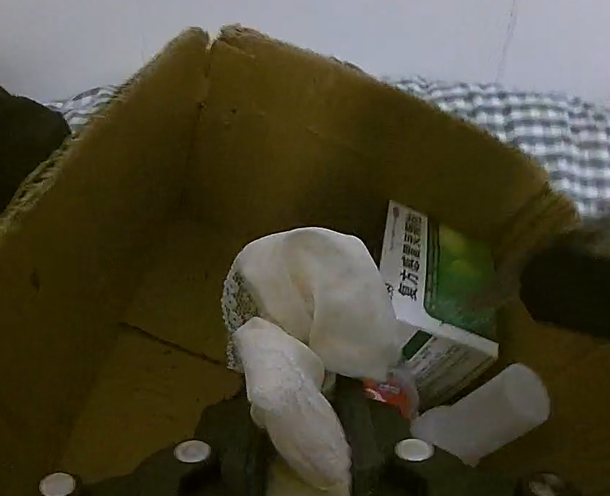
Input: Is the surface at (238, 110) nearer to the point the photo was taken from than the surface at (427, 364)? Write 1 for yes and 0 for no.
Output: 0
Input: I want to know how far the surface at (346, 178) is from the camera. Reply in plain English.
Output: In this image, the depth of the surface at (346, 178) is roughly 26.1 cm.
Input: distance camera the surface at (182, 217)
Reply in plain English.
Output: By my estimate, the surface at (182, 217) is 29.5 cm from the camera.
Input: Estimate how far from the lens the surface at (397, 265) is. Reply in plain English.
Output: In camera coordinates, the surface at (397, 265) has a depth of 22.2 cm.
